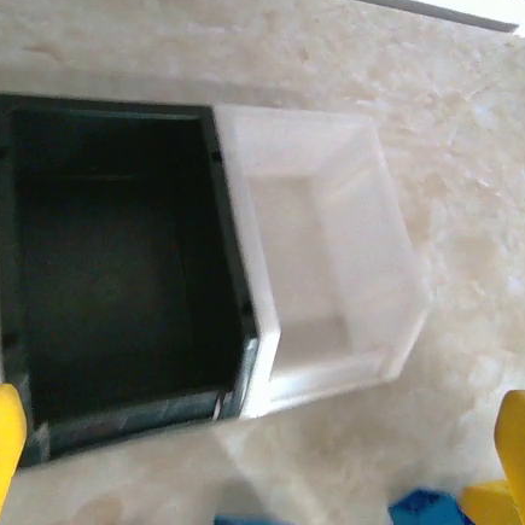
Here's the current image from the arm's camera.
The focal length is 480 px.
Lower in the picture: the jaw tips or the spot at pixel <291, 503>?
The spot at pixel <291, 503>.

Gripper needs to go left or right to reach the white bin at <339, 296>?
Right.

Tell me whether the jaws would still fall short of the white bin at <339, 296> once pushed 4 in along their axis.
Yes.

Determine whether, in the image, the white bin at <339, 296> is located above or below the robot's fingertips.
Above.

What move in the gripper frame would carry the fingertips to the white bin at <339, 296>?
2.5 in right, 5.1 in down, 9.5 in forward.

